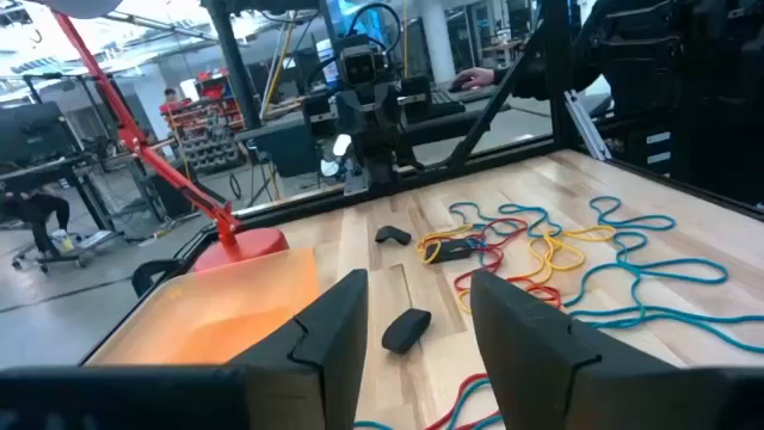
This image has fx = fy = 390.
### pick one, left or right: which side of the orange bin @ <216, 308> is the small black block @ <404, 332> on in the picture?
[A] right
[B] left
A

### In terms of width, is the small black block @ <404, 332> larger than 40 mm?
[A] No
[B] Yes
A

